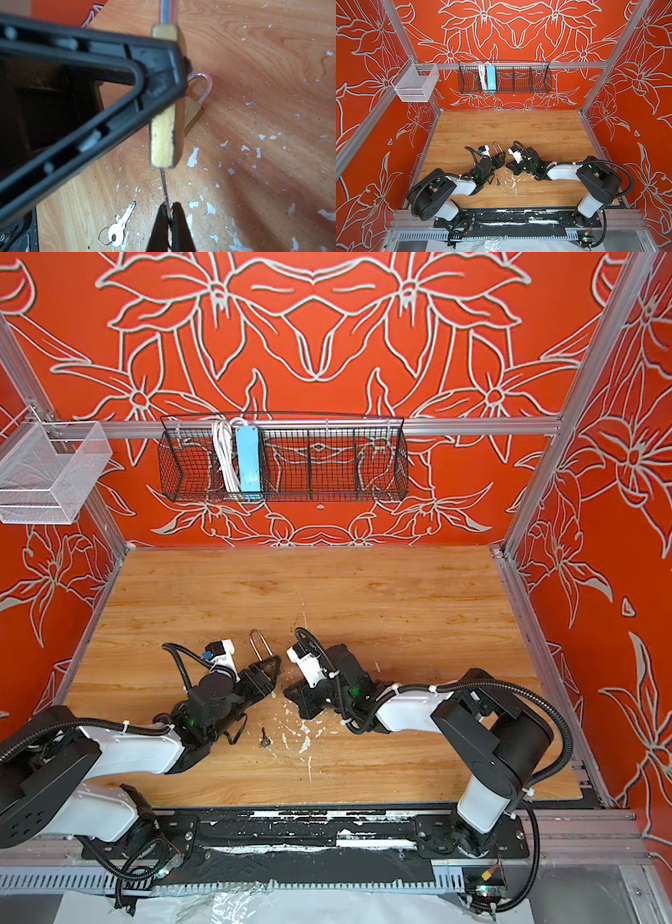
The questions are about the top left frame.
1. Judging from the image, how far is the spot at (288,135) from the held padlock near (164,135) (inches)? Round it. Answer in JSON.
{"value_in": 5}
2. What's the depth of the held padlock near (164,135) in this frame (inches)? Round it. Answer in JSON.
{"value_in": 2}
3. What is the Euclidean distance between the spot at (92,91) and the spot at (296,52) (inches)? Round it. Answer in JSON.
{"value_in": 7}
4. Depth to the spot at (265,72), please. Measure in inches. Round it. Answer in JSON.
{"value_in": 6}
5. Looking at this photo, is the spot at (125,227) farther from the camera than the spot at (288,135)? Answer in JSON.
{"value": true}
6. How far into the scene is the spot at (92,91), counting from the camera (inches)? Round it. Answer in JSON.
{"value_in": 5}
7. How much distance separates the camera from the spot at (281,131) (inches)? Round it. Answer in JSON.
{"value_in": 5}
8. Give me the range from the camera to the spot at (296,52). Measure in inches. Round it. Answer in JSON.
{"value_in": 6}
